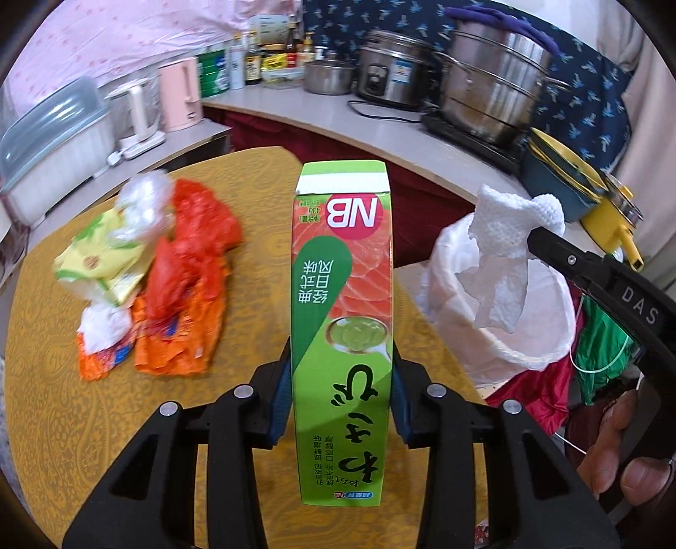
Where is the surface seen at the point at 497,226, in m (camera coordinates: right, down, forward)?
(0.095, -0.029, 0.135)

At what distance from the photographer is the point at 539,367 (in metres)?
0.225

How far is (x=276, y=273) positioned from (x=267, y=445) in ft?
0.773

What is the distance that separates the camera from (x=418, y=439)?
0.212 feet

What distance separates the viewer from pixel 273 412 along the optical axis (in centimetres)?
7.3

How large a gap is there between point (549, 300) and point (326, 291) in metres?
0.441

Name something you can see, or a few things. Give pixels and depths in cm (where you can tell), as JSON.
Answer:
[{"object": "towel", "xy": [507, 237], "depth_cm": 13.4}, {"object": "bin", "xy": [528, 334], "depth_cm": 37.1}, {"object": "yellow table", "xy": [42, 401]}]

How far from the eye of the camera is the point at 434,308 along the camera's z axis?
0.326 metres

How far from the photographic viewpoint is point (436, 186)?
46.5cm

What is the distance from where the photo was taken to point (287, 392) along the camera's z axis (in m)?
0.090

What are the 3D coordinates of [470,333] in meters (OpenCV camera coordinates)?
(0.150, 0.067, 0.263)

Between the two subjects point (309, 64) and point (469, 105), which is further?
point (309, 64)

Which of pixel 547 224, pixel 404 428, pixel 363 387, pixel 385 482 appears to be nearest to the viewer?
pixel 404 428

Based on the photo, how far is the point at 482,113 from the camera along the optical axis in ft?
1.492

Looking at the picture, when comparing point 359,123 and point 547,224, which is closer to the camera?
point 547,224

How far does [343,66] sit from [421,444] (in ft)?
3.054

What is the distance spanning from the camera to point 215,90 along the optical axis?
69.6 centimetres

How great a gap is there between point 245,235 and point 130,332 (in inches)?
7.48
